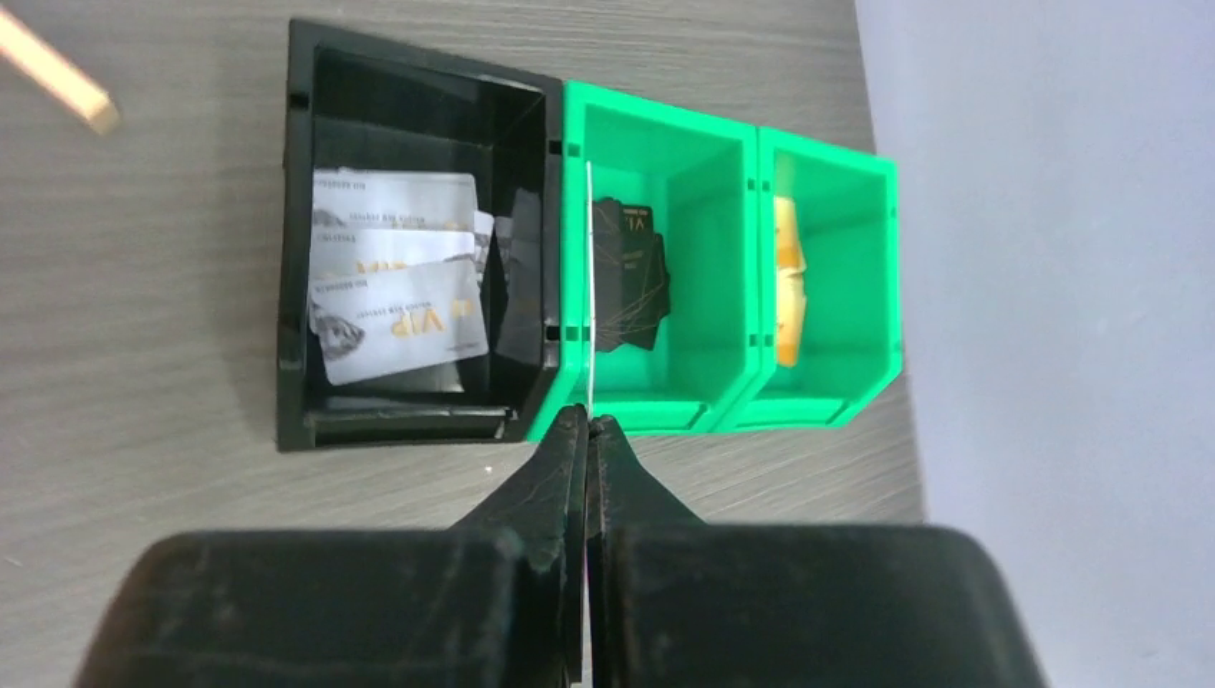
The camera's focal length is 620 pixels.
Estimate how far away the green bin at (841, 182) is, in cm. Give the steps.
Real size ≈ 18.2 cm
Edges: (804, 426), (845, 149)
Size in the image = √((845 - 804)² + (426 - 149)²) = 280 px
Depth = focal length × real size / size in the image = 620 × 18.2 / 280 = 40.3 cm
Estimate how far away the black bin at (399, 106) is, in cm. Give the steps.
Real size ≈ 18.0 cm
Edges: (414, 442), (428, 48)
Size in the image = √((428 - 414)² + (442 - 48)²) = 394 px
Depth = focal length × real size / size in the image = 620 × 18.0 / 394 = 28.3 cm
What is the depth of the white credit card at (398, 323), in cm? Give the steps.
Real size ≈ 5.3 cm
Edges: (390, 271), (407, 370)
Size in the image = √((407 - 390)² + (370 - 271)²) = 100 px
Depth = focal length × real size / size in the image = 620 × 5.3 / 100 = 32.9 cm
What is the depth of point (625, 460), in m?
0.11
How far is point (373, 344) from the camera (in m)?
0.32
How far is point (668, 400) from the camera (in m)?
0.37
